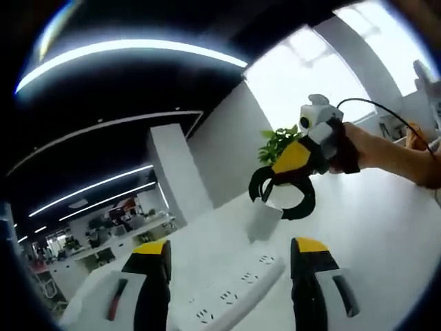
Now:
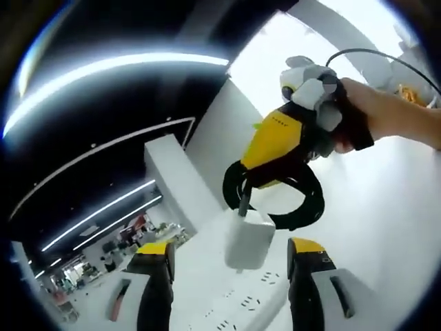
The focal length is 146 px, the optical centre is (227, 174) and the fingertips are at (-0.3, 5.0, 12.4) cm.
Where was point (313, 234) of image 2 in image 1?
[304, 225]
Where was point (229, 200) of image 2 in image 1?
[251, 192]
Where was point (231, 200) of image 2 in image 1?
[253, 193]
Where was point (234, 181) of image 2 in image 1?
[258, 180]
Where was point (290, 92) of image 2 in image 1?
[306, 123]
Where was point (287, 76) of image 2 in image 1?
[306, 110]
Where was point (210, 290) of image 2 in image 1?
[210, 269]
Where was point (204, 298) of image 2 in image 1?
[204, 275]
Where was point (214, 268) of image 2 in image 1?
[213, 252]
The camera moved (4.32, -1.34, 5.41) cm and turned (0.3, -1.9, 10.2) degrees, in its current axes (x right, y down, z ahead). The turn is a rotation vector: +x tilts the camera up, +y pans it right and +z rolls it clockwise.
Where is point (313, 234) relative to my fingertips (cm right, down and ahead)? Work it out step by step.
In image 1: (304, 225)
Lens distortion: too large to triangulate
Estimated depth ≈ 20.7 cm
Right of the camera ≈ 15.1 cm
Down from the camera ≈ 10.6 cm
Offset = (right, down, depth) - fingertips = (15.1, 10.6, 20.7) - (-0.3, 5.0, 12.4) = (15.4, 5.6, 8.3) cm
Would the fingertips close on that exact spot? no
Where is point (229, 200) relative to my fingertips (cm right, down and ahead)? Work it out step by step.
In image 1: (251, 192)
Lens distortion: small
Without the rotation = (251, 192) rotated by (-0.3, 1.9, -10.2) degrees = (259, 188)
Disparity in x = 259 - 229 = 30 px
Pixels from centre = 259 - 227 = 32 px
Depth = (focal length × move right - pixels from centre × move ahead) / disparity = (146 × 4.32 - 32 × 5.41) / 30 = (630.72 - 173.12) / 30 = 457.6 / 30 = 15.3 cm
Right of the camera = (x - centre x) × depth / focal length = (229 - 227) × 15.3 / 146 = 0.2 cm
Down from the camera = (y - centre y) × depth / focal length = (200 - 174) × 15.3 / 146 = 2.7 cm
Offset = (right, down, depth) - fingertips = (0.2, 2.7, 15.3) - (-0.3, 5.0, 12.4) = (0.5, -2.3, 2.9) cm
Would the fingertips close on that exact spot? no
